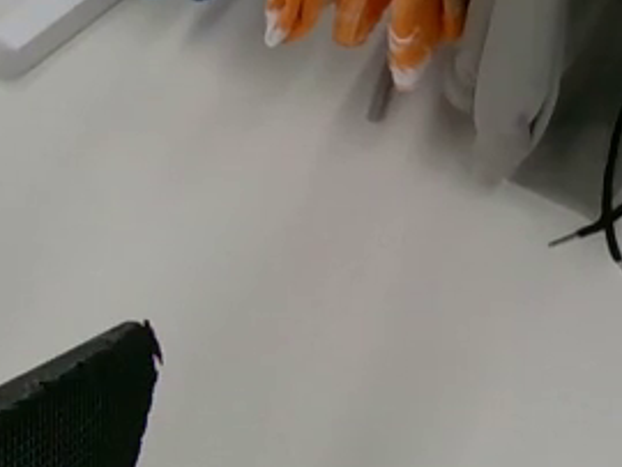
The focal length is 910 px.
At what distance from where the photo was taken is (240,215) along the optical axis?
54.8cm

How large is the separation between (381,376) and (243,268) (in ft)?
0.336

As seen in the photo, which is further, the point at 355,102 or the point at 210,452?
the point at 355,102

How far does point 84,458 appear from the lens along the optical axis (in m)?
0.126

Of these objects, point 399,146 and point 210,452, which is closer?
point 210,452

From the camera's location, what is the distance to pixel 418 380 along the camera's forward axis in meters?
0.491

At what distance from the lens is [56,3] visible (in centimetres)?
61.1

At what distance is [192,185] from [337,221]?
0.091 metres

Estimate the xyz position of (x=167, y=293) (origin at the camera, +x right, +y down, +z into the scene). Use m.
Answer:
(-0.079, 0.033, 0.522)

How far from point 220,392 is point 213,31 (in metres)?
0.260

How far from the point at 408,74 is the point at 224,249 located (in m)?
0.150

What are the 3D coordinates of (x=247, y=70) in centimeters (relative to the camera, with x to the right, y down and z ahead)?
(-4.0, -10.8, 60.7)

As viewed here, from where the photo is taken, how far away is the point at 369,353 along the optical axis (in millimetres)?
500

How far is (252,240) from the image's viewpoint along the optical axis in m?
0.539

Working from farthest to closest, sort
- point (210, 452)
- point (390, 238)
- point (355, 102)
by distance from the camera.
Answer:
point (355, 102) > point (390, 238) > point (210, 452)

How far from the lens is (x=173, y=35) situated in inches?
24.52

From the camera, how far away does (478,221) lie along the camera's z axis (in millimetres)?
542

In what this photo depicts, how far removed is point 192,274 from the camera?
528mm

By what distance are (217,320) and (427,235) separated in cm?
13.2

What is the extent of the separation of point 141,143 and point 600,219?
0.942 ft

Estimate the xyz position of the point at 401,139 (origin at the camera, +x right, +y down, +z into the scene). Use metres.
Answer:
(0.059, -0.061, 0.576)

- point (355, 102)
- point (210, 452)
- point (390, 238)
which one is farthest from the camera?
point (355, 102)
